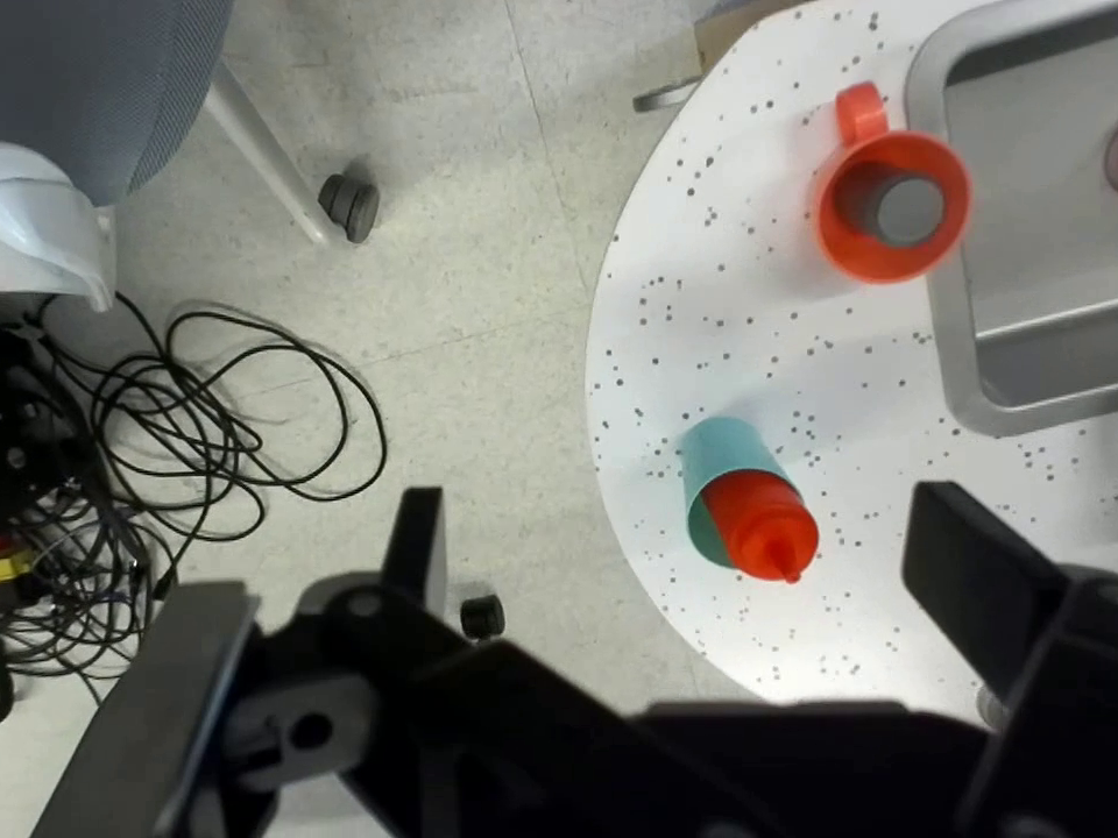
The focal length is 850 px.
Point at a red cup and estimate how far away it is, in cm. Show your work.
Pixel: (886, 264)
Endpoints: (832, 157), (948, 254)
Apparent span = sqrt((948 - 832)**2 + (254 - 157)**2) = 151 px
True span ~ 5.8 cm
Distance from the camera = focal length * true span / apparent span = 850 * 5.8 / 151 = 32.6 cm
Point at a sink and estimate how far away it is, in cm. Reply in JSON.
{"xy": [961, 348], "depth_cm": 37.6}
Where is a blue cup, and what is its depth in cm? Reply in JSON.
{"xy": [717, 445], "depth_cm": 37.0}
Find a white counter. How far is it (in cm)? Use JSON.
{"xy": [678, 333], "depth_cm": 38.7}
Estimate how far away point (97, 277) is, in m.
0.45
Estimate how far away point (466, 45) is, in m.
0.87
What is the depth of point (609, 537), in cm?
108.6
